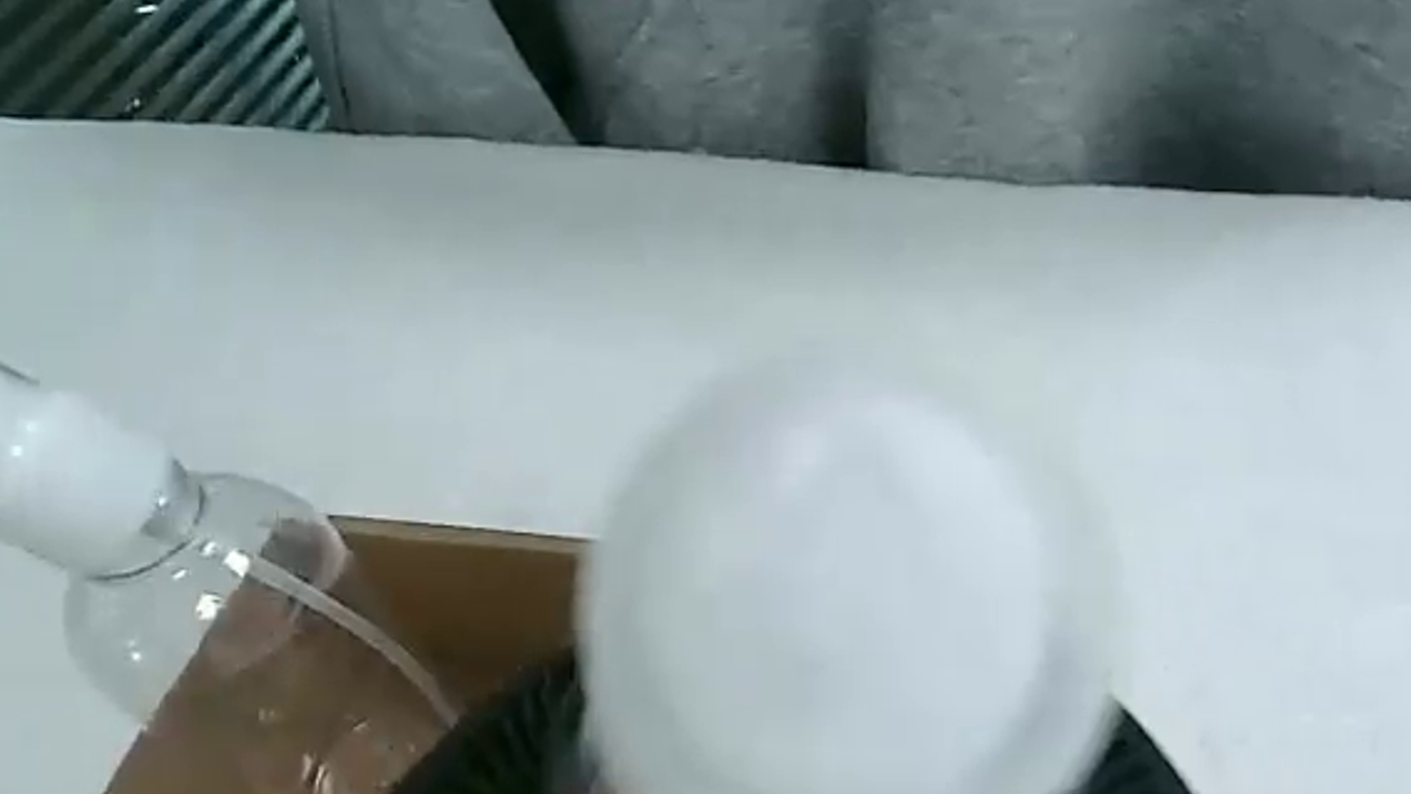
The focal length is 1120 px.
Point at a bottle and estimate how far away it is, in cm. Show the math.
Location: (217, 608)
Endpoints: (119, 705), (266, 482)
Apparent size = √((266 - 119)² + (705 - 482)²) = 267 px
Physical size ≈ 3.9 cm
Distance from the camera = focal length · physical size / apparent size = 1120 · 3.9 / 267 = 16.4 cm
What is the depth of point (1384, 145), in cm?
32.3
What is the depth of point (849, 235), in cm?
35.0
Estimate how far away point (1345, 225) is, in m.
0.33
